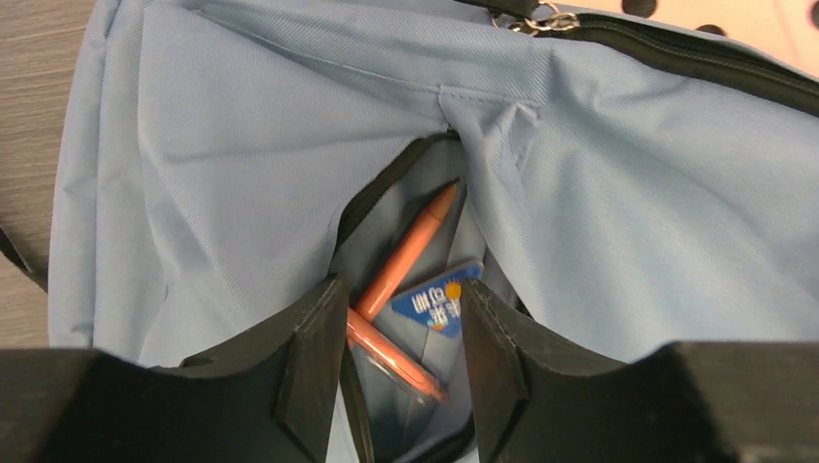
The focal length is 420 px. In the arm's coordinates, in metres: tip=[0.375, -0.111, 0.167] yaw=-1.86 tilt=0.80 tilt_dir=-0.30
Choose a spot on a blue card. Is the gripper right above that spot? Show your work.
Blue card: pixel (439, 301)
Going straight down, the gripper lands at: (401, 261)
Gap right in the image ≈ 0.020 m
Gap up in the image ≈ -0.020 m
Image right, in the arm's axes = (cos(yaw), sin(yaw)) = (cos(-1.86), sin(-1.86)) = (-0.285, -0.958)
Image up, in the arm's axes = (-sin(yaw), cos(yaw)) = (0.958, -0.285)
Move = gap right * image right + gap up * image up = 0.020 * (-0.285, -0.958) + (-0.020) * (0.958, -0.285) = (-0.025, -0.013) m
New position = tip + move = (0.375, -0.111) + (-0.025, -0.013) = (0.350, -0.124) m
Distance to move = sqrt((-0.025)^2 + (-0.013)^2) = 0.028 m
Lined up (within 0.02 m)? 0.028 >= 0.02, so no
